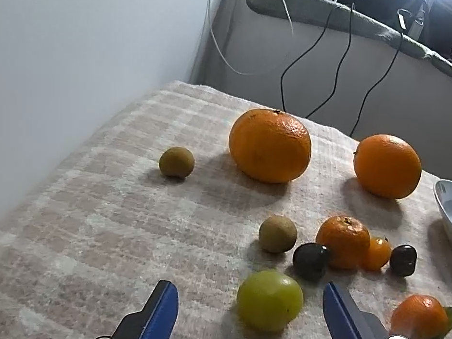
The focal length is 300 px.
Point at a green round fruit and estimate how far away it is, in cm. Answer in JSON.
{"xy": [271, 298], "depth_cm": 14.0}
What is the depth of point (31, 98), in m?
0.159
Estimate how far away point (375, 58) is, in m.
0.552
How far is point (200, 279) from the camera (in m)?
0.165
